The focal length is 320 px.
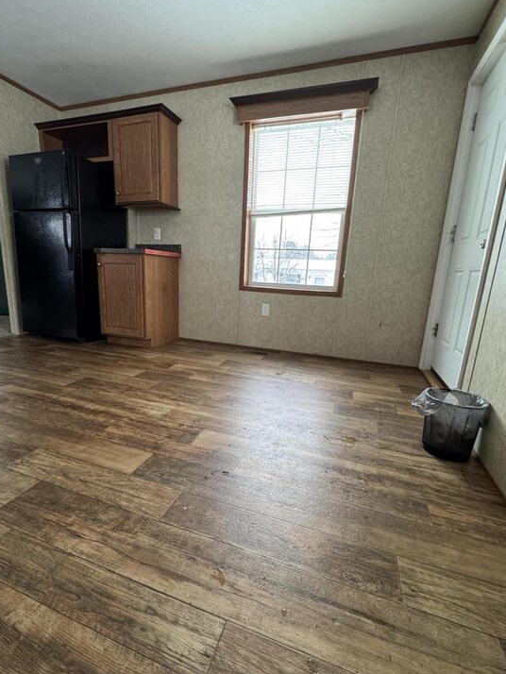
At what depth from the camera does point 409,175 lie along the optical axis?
2.65 metres

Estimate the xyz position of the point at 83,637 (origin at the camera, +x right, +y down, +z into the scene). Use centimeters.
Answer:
(-37, 65, 64)

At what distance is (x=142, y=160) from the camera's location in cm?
298

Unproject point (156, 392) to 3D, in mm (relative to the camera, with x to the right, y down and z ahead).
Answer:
(-637, 364, 2013)

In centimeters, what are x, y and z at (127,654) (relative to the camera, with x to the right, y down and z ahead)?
(-26, 66, 62)

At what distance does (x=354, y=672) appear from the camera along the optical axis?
63 centimetres

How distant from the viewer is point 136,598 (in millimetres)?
732

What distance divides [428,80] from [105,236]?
3064 millimetres

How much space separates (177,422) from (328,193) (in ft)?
7.67

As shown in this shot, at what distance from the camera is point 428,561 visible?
0.92 m

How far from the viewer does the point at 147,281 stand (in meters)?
2.94

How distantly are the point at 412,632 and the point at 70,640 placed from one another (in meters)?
0.76

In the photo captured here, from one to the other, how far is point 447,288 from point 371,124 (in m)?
1.45

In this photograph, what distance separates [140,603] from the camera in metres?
0.72

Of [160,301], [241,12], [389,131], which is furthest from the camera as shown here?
[160,301]

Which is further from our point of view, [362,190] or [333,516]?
[362,190]

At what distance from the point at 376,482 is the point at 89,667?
3.44ft

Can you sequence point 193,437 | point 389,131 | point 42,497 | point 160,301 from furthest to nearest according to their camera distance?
point 160,301 > point 389,131 > point 193,437 > point 42,497

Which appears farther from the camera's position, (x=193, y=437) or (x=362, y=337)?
(x=362, y=337)

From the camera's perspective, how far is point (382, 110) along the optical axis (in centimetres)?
263

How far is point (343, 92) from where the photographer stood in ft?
8.56

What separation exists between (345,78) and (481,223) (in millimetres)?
1695
